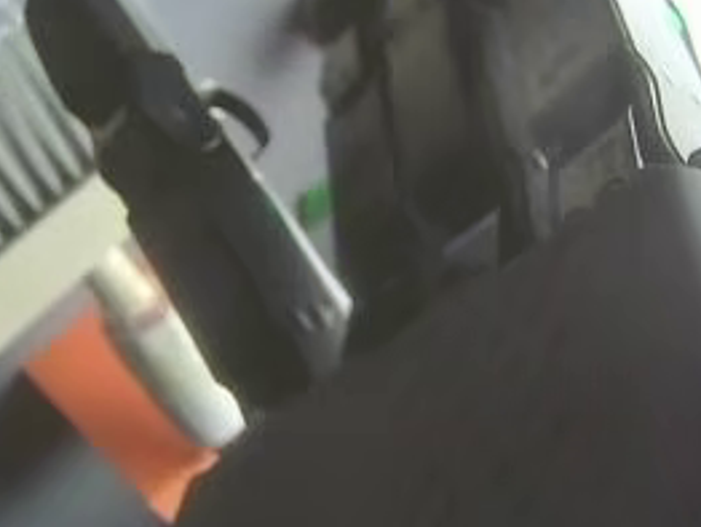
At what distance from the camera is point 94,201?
13.54 inches

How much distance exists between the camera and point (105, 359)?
424 millimetres

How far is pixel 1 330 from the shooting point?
0.34 m

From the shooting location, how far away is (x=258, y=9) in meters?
0.40
